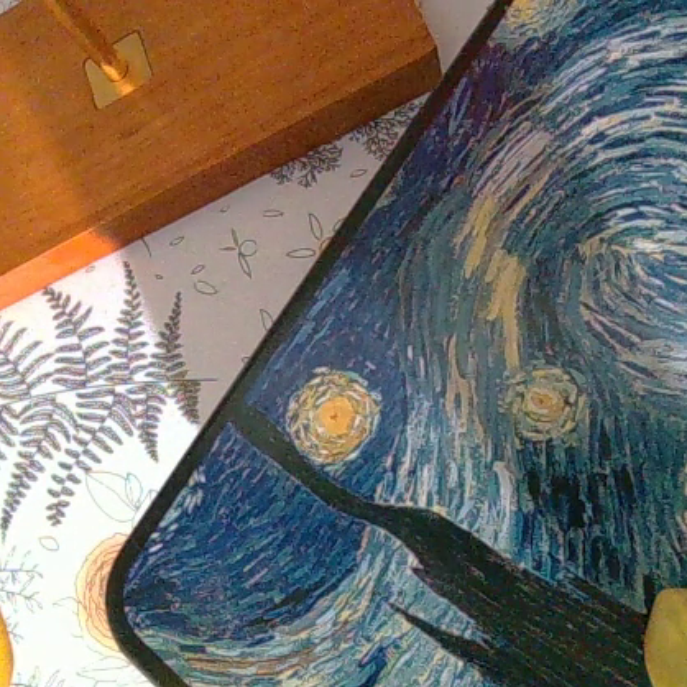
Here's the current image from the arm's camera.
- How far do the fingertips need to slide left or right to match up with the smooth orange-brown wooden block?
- 11.2 cm to the left.
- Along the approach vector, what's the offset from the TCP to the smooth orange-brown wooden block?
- Around 18.5 cm.
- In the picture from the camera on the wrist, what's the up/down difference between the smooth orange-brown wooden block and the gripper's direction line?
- 3.9 cm up.
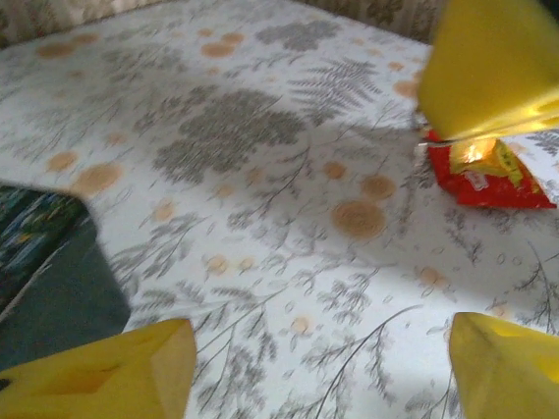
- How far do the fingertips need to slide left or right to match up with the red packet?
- 14.0 cm to the right.
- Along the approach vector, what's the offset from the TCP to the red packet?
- Around 20.6 cm.
